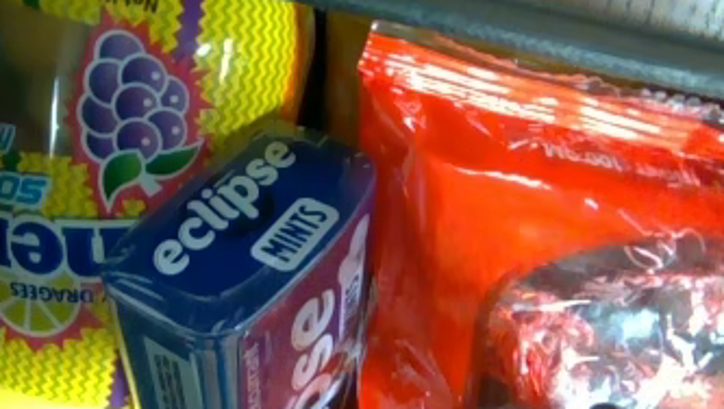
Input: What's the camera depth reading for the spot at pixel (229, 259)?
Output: About 3.8 in.
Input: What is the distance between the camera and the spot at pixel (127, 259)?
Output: About 3.7 in.
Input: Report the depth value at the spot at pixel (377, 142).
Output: About 4.4 in.
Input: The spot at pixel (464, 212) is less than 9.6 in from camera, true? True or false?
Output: True.
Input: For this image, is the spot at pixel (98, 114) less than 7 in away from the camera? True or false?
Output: True.
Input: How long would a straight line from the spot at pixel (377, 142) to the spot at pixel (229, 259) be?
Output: About 1.2 in.
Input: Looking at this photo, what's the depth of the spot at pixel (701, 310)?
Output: About 4.8 in.
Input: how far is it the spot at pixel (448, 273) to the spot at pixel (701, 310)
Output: About 1.7 in.
